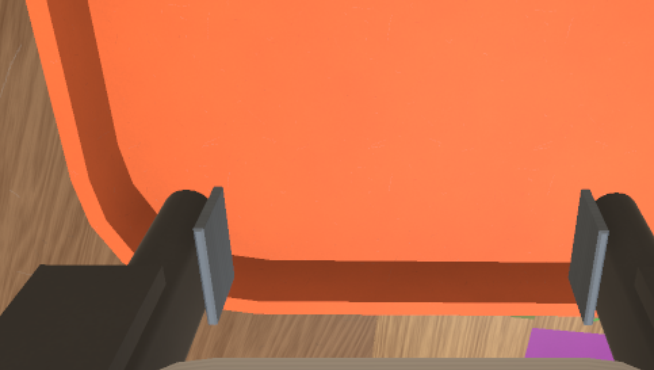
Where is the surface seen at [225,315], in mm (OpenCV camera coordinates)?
(-40, 53, 293)

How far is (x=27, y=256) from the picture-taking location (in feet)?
0.943

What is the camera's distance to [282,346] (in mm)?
299

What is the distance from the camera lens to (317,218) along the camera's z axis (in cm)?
25.9

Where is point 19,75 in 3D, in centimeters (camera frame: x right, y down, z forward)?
(-10.3, -3.8, 24.7)

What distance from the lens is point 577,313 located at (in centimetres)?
23.9

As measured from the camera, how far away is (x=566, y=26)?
21.0 cm

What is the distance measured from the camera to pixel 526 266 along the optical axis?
0.257m

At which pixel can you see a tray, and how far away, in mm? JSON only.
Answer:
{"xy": [505, 37], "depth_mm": 214}

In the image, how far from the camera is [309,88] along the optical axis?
0.762 ft

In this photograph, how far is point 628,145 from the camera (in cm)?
22.9
